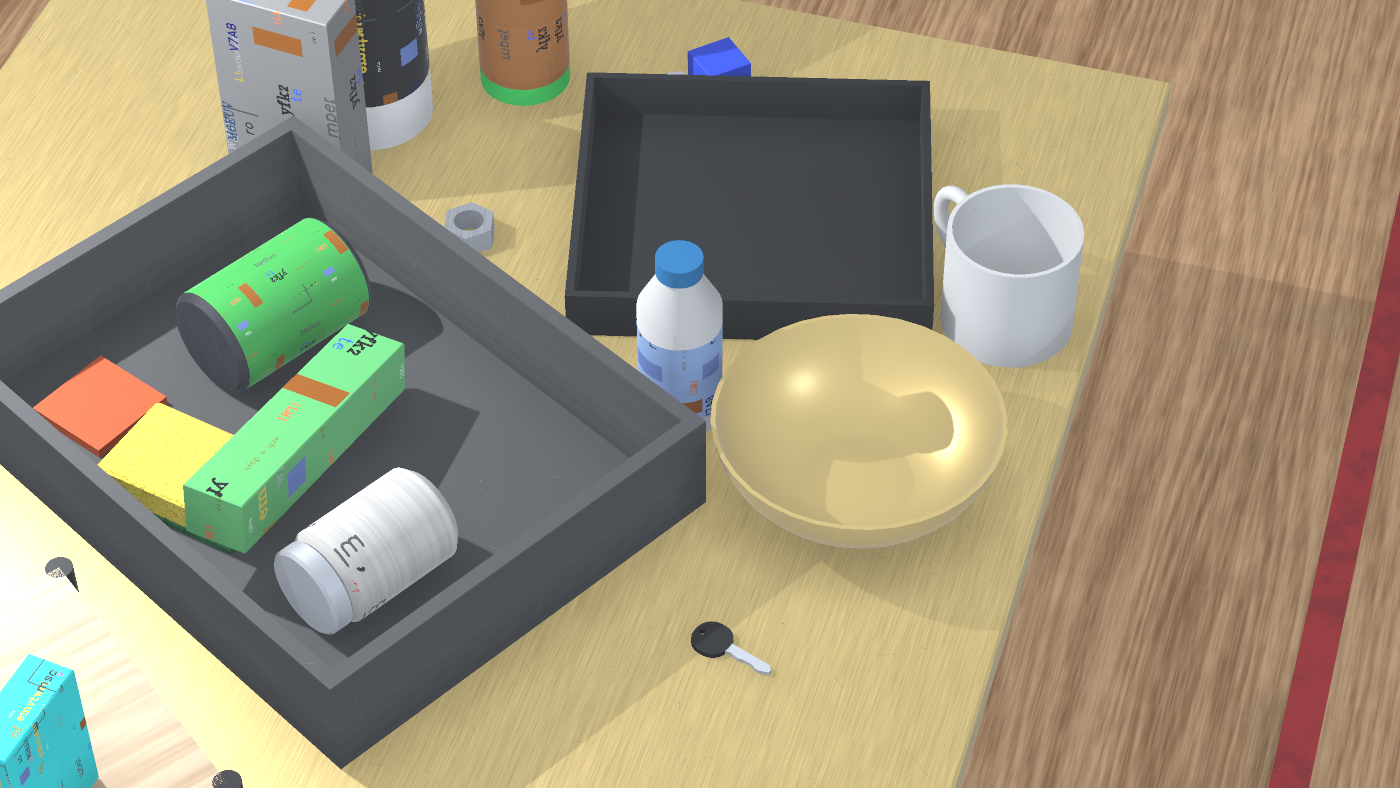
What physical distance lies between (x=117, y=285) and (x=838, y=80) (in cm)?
52.5

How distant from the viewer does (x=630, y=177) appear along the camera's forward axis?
2.159m

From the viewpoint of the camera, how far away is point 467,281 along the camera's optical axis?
2012 mm

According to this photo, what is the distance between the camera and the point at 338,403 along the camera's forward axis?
1.920 metres

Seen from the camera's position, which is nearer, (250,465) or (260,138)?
(250,465)

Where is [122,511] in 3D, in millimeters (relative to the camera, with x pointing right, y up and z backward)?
(-347, -71, -1852)

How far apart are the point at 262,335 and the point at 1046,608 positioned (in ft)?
3.274

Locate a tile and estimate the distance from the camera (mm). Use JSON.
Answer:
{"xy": [99, 405], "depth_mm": 1997}

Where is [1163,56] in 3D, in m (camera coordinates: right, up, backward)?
(0.492, 0.359, -3.274)

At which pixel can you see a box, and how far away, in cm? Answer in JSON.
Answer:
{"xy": [294, 438], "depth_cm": 189.1}

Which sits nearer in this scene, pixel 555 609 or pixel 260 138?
pixel 555 609

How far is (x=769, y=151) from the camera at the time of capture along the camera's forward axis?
2178mm

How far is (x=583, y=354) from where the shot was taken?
194.7 centimetres

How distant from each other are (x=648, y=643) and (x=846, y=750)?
14.3cm

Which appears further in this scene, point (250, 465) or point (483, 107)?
point (483, 107)

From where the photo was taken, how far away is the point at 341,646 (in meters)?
1.867

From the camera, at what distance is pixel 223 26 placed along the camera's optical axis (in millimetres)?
2065

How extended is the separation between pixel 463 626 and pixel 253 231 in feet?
1.374

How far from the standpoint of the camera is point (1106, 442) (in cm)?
288.7
